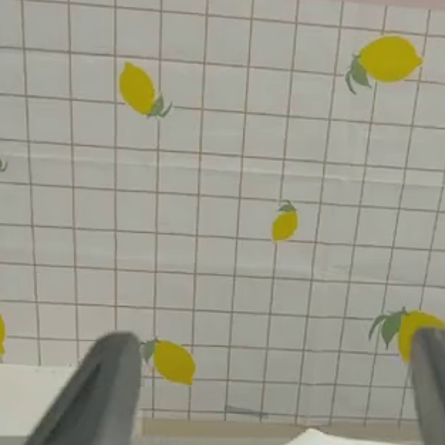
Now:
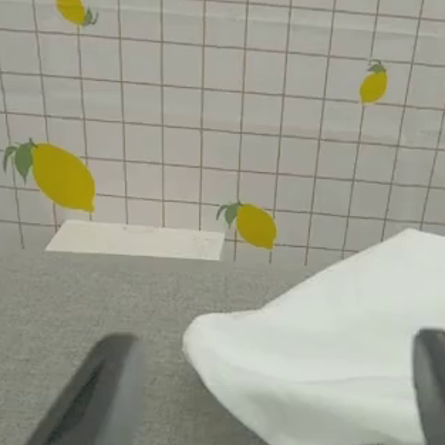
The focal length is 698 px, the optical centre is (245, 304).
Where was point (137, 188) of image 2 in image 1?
[50, 329]
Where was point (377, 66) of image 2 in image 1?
[287, 206]
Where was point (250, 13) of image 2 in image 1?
[162, 159]
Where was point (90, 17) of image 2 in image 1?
out of view
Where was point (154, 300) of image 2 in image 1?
out of view
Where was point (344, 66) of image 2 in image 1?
[255, 206]
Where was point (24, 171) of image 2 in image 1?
out of view
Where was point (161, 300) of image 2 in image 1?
out of view
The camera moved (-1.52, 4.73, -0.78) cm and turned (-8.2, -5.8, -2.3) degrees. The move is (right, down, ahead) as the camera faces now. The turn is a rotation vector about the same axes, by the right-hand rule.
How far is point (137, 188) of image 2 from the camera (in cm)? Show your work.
In image 1: (50, 329)
Lens distortion: small
With the camera's turn undone = (50, 329) rotated by (8.2, 5.8, 2.3) degrees = (125, 223)
Shift in y = 223 − 188 = 35 px
Pixels from centre = 223 − 304 = -81 px
Depth = (focal length × move down − pixels from centre × move ahead) / shift = (698 × 4.73 − (-81) × (-0.78)) / 35 = (3301.54 − 63.18) / 35 = 3238.36 / 35 = 92.5 cm
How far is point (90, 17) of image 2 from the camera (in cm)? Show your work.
In image 1: out of view, so can't triangulate
Depth by eye ≈ 81.8 cm
